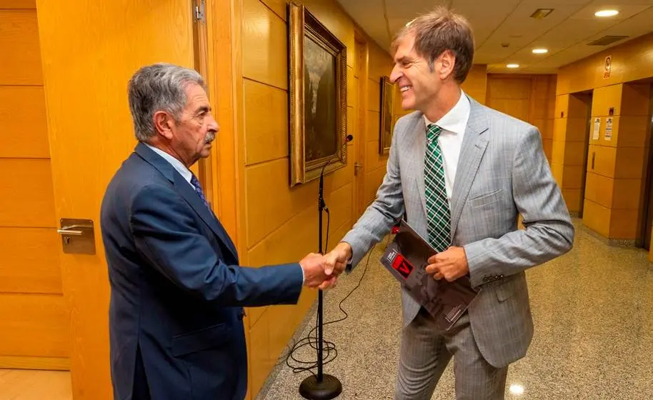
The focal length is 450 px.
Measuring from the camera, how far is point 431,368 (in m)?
1.54

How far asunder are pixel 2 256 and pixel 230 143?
1.76 m

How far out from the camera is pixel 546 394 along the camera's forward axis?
2518mm

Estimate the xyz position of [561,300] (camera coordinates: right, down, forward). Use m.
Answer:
(2.04, 0.87, 3.90)

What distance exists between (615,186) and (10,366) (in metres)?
6.67

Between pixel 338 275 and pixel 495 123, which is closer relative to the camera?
pixel 495 123

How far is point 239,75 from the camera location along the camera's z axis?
6.62 feet

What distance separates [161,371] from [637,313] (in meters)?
3.86

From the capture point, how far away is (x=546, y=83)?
9.80 metres

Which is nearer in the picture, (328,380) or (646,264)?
(328,380)

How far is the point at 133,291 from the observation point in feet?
3.76

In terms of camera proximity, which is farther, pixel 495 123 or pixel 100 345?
pixel 100 345

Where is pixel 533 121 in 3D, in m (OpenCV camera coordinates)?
(4.56, -1.73, 9.91)

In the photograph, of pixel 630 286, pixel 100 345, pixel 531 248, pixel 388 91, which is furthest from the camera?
pixel 388 91

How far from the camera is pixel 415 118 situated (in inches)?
60.4

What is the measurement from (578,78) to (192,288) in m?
7.96

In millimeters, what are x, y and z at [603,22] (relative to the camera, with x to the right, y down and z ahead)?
(2907, -1864, 4715)

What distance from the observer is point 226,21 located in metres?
1.92

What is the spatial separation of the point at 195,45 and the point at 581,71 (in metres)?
7.20

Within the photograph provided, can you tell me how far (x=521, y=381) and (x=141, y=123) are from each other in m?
2.53

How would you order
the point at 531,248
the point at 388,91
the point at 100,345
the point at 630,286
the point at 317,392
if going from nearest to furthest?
the point at 531,248 < the point at 100,345 < the point at 317,392 < the point at 630,286 < the point at 388,91

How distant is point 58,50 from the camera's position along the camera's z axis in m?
1.84

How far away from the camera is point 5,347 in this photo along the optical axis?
2.77m
